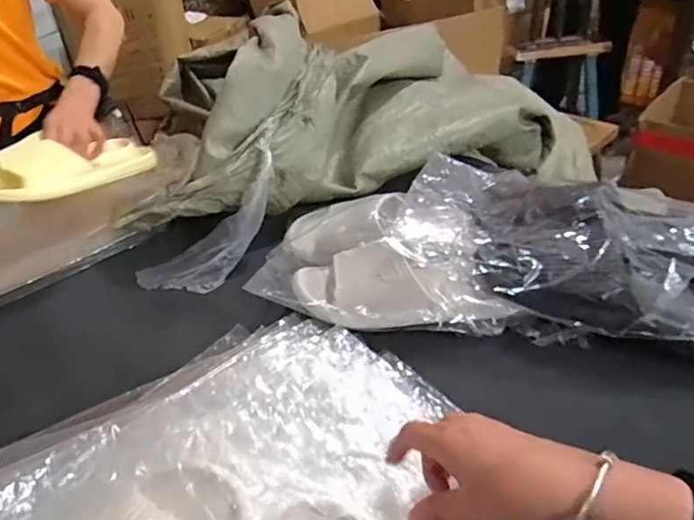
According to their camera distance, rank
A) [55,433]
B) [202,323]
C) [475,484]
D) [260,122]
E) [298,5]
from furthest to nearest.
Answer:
[298,5]
[260,122]
[202,323]
[55,433]
[475,484]

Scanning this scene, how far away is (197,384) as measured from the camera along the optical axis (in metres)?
0.535

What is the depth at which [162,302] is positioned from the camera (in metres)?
0.678

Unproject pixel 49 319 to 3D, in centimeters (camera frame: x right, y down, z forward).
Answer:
(-36.6, 7.4, 64.4)

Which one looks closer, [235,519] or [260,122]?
[235,519]

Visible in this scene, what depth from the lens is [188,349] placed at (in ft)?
2.094

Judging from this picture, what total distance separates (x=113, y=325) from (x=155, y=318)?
5.0cm

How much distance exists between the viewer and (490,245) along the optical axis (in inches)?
24.72

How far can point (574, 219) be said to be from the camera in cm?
61.4

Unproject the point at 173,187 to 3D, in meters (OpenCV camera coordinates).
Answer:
(-0.270, -0.114, 0.827)

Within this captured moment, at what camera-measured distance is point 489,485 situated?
15.11 inches

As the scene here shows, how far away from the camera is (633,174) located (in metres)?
1.725

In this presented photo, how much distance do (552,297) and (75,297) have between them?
55.6 centimetres

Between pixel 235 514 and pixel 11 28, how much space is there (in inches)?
32.04

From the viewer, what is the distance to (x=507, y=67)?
2.125 m

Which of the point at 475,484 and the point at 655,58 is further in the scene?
the point at 655,58

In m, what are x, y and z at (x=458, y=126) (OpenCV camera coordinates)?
(0.171, -0.210, 0.871)

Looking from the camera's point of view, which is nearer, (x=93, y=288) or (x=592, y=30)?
(x=93, y=288)

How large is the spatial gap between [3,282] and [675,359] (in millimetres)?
782

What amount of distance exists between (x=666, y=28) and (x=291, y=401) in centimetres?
251.1

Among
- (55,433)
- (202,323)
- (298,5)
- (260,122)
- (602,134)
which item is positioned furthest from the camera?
(298,5)

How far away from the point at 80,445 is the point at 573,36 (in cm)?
227.7

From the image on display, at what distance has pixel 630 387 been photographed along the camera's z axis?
57.7 centimetres
